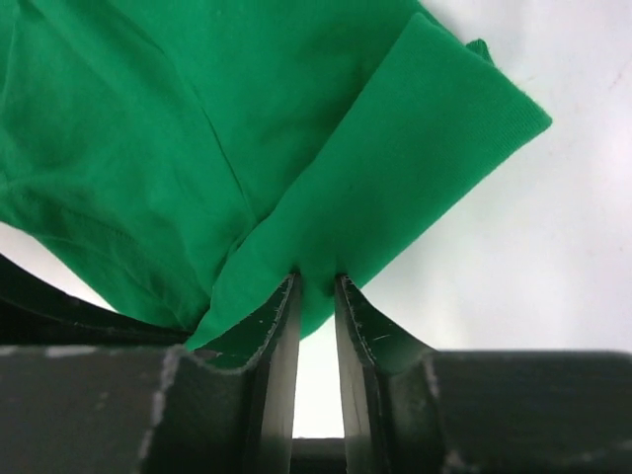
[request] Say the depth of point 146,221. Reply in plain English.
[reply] I'd say 0.199 m.
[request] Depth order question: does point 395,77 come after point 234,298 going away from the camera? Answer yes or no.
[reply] No.
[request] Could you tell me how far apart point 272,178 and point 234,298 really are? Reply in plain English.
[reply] It comes to 0.061 m.
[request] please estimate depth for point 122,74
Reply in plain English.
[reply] I'd say 0.173 m.
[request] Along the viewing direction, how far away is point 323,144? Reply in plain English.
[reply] Looks like 0.160 m.
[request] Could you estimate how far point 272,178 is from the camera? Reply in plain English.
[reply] It's about 0.169 m away.
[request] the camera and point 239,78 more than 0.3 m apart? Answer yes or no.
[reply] No.
